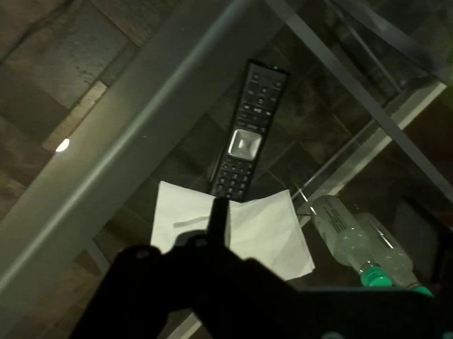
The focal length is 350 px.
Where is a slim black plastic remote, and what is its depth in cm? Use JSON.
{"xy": [265, 79], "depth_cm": 38.7}
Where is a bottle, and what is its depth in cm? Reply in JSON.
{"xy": [341, 232], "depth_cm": 39.4}
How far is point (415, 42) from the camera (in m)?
0.42
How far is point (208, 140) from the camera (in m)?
0.43
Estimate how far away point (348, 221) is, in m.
0.41
